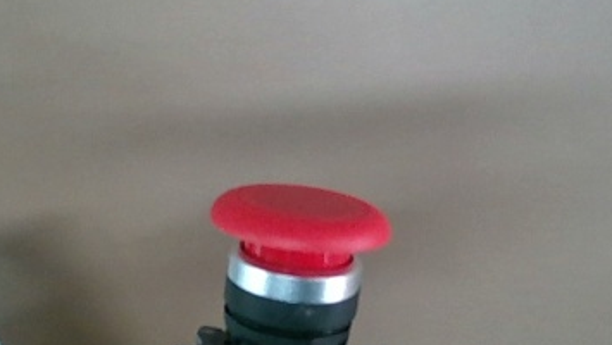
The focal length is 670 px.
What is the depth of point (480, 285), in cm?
45.1
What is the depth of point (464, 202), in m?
0.441
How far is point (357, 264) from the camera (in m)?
0.154
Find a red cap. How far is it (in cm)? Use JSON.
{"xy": [299, 232], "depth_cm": 14.3}
